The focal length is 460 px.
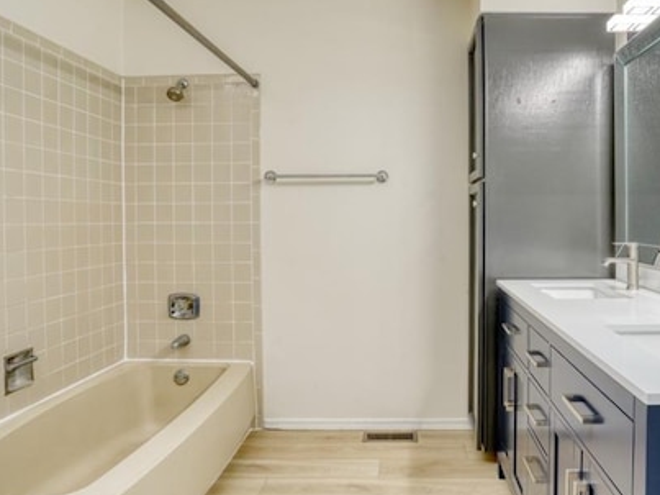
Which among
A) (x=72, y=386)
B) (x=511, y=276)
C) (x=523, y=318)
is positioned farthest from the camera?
(x=72, y=386)

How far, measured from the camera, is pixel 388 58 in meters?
2.40

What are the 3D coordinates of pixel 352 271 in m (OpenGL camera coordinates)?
(0.14, -0.13, -2.52)

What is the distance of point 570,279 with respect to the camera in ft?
6.38

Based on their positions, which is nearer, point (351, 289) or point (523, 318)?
point (523, 318)

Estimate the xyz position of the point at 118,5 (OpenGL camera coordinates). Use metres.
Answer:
(-1.11, 1.31, -2.63)

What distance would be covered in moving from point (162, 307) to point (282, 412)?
2.86ft

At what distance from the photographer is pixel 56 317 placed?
2.24 metres

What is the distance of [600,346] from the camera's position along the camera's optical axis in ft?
3.18

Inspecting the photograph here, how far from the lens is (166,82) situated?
8.65 ft

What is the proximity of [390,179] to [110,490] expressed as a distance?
5.66ft

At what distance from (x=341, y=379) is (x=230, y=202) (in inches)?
45.0

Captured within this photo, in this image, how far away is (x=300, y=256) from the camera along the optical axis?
2566 millimetres

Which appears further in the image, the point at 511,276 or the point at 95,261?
the point at 95,261

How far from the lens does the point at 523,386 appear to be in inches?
62.3

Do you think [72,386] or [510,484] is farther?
[72,386]

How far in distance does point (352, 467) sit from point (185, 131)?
1928 millimetres

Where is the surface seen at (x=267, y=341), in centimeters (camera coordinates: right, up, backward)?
(-32, -51, -263)

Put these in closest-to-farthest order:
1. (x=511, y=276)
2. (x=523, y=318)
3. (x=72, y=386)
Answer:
1. (x=523, y=318)
2. (x=511, y=276)
3. (x=72, y=386)

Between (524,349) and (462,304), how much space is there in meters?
0.86

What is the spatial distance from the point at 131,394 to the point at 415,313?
1526 mm

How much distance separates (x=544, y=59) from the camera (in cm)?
190

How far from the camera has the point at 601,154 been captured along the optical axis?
1884 millimetres
